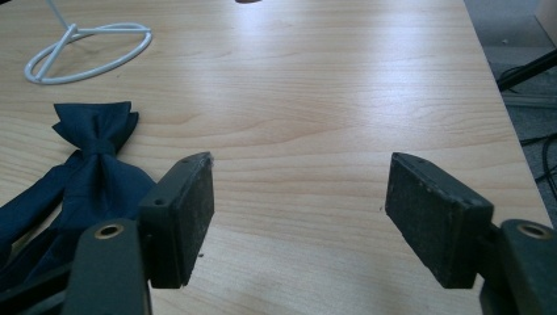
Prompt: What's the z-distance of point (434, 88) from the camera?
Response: 200 millimetres from the camera.

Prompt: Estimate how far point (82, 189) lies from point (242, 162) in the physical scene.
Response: It's about 85 millimetres.

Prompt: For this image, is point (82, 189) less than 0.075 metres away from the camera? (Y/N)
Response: N.

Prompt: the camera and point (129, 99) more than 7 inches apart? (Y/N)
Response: Y.

